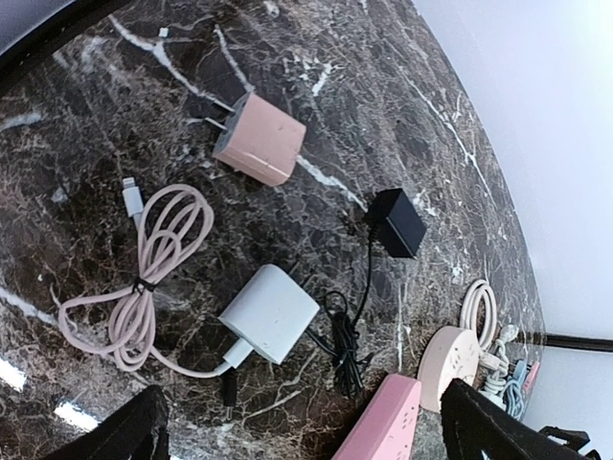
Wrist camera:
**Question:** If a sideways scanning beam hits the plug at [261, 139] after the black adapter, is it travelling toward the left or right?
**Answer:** left

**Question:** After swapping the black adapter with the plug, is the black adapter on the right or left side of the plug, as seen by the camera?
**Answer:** left

